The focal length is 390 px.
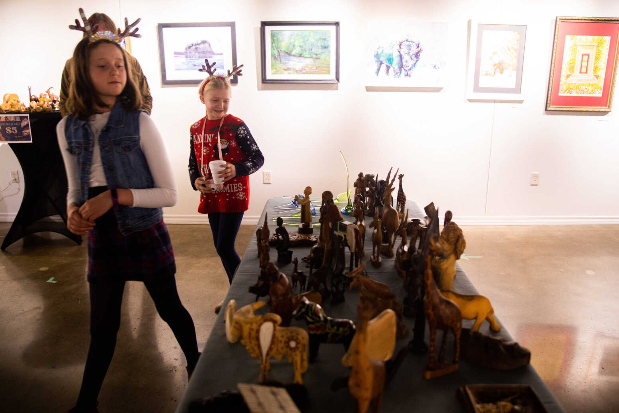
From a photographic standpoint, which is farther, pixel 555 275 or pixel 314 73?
pixel 314 73

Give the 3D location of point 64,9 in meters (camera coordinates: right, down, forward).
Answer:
(-2.34, -1.88, 3.77)

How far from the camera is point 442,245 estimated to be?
1.23 m

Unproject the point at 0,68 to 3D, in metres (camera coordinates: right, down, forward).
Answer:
(-3.09, -1.38, 3.95)

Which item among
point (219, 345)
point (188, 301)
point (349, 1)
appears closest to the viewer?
point (219, 345)

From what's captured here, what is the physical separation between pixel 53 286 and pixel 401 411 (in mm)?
2745

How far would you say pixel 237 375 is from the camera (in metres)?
0.95

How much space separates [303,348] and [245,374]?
0.17 metres

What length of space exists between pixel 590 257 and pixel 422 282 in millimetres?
2928

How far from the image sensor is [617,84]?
3846mm

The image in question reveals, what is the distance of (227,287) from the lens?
2.72 m

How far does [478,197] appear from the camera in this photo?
4101 millimetres

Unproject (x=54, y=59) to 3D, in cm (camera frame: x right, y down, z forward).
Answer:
(-250, -144, 387)

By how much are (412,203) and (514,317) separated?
0.94 m

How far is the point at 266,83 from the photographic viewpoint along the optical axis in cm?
384

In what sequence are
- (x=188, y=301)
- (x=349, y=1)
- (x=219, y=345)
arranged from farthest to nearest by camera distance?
(x=349, y=1) > (x=188, y=301) > (x=219, y=345)

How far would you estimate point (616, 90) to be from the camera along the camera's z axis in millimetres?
3858

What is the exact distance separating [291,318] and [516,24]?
3834mm

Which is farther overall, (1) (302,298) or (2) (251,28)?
(2) (251,28)

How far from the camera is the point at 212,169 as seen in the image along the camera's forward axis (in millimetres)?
1749

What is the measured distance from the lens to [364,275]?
1.48 metres

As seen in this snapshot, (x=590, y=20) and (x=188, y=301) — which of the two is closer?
(x=188, y=301)

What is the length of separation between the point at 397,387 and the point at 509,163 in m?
3.73
